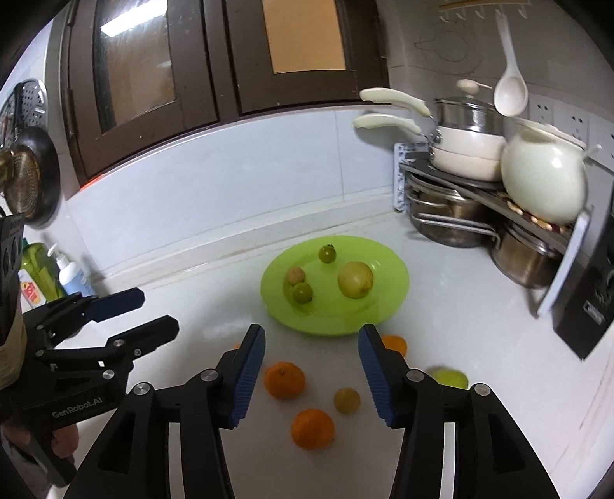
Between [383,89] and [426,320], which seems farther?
[383,89]

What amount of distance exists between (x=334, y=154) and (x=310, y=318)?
1.075ft

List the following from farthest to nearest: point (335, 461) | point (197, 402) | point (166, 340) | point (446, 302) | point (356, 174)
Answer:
point (356, 174) > point (446, 302) > point (335, 461) > point (166, 340) > point (197, 402)

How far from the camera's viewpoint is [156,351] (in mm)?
285

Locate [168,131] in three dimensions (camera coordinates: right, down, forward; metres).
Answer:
(-0.284, -0.246, 0.387)

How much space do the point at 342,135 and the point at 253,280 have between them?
12.92 inches

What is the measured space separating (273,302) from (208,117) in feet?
1.261

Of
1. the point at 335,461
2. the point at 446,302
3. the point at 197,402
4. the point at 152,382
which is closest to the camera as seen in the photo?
the point at 197,402

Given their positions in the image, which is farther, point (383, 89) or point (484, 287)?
point (383, 89)

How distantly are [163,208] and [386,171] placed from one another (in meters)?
0.481

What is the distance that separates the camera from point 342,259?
407 millimetres

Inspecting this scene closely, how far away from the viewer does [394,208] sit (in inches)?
21.53

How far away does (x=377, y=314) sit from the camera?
282mm

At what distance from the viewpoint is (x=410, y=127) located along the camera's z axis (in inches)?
14.84

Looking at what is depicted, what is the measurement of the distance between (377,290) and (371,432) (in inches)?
7.75

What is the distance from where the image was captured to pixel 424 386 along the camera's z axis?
64mm

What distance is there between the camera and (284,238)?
49.8cm

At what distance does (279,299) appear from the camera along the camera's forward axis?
33.4cm

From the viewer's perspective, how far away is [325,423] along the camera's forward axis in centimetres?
16.4

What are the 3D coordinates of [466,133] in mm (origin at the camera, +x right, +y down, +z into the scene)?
(268, -203, 303)

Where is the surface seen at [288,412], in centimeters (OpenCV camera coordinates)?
(-2.0, 16.7, 20.4)

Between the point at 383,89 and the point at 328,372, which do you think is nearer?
the point at 328,372

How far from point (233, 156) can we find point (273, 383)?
0.373 m
